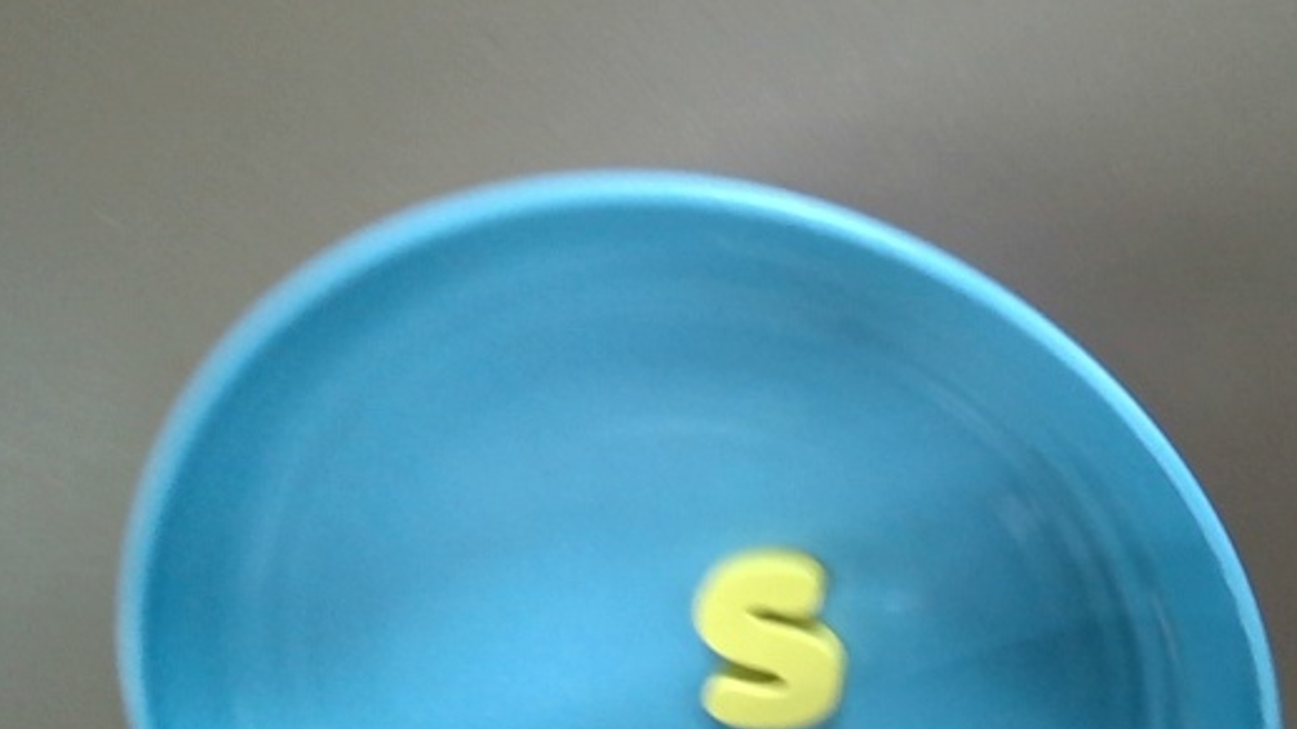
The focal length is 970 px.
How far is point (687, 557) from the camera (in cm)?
16.9
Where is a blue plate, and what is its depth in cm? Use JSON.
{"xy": [436, 547], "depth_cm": 17.5}
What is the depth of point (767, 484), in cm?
16.2
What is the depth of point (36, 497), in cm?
19.2
